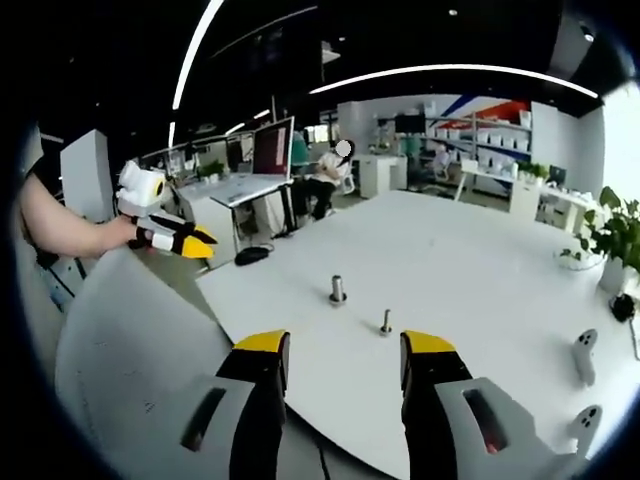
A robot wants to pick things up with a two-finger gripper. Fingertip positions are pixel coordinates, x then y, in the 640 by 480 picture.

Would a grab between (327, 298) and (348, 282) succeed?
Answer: Yes

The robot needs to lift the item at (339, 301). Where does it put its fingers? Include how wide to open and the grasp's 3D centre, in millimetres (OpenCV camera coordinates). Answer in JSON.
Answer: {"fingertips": [[326, 295], [347, 284]], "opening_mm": 51, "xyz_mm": [3, 96, 404]}

